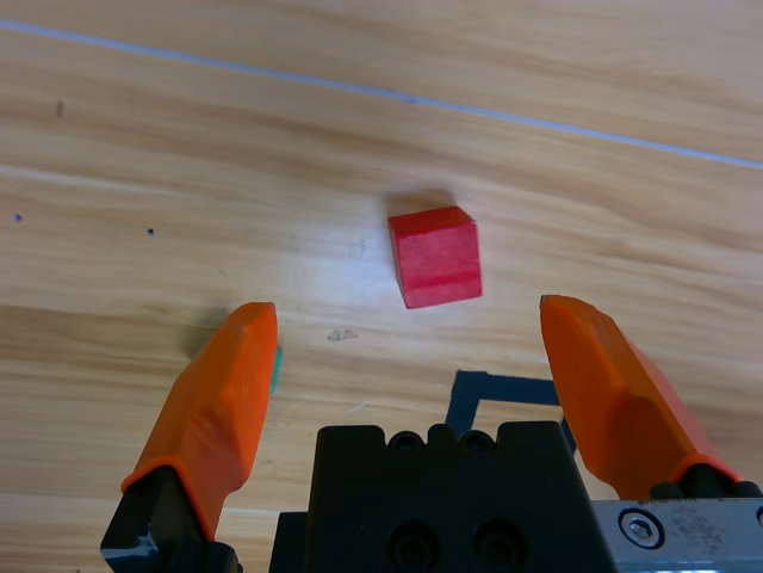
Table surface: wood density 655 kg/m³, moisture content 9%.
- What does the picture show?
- A gripper with two orange fingers is held over a wooden surface with a small red block, a thin blue line and some dark tape on it.
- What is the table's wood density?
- The table's wood density is 655 kg/m³.
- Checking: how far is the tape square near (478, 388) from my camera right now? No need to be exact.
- 31 cm
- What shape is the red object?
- A cube
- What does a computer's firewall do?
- Filters network traffic
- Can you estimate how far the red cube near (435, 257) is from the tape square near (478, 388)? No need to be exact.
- 12 cm
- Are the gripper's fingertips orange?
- Yes, they are
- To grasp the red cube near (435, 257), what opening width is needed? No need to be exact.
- 4 cm
